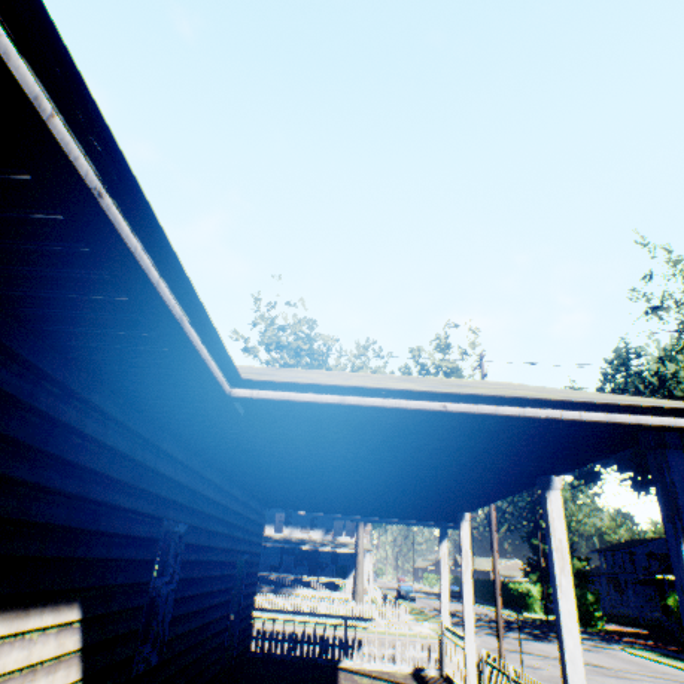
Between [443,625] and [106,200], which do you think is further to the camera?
[443,625]

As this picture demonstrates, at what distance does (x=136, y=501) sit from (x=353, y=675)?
28.5 ft

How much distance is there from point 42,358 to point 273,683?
30.4ft

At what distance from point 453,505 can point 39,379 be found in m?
8.69

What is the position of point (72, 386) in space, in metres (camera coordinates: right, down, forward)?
(-2.13, 0.35, 3.71)

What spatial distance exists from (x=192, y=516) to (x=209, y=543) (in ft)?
4.08

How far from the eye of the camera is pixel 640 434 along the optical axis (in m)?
4.37

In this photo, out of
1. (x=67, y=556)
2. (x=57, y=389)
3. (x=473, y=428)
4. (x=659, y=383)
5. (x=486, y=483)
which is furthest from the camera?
(x=659, y=383)

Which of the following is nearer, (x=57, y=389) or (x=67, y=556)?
(x=57, y=389)

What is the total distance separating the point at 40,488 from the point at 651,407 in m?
4.54

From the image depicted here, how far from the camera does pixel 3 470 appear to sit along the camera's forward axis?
302 cm

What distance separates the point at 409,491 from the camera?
28.4 feet

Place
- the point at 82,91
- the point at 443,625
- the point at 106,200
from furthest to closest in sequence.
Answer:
the point at 443,625 > the point at 106,200 > the point at 82,91

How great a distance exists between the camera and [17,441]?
10.3 ft

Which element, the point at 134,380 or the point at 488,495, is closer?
the point at 134,380

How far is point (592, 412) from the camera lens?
373 centimetres

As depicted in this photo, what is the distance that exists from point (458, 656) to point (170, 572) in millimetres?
7540

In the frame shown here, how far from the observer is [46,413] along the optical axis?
3418 mm

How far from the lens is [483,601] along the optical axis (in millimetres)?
70013

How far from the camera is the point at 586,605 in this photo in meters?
40.9

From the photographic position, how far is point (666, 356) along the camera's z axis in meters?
72.7

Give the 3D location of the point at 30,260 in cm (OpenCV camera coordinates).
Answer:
(-158, -42, 236)

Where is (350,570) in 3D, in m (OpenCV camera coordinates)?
(0.74, 21.35, 45.47)
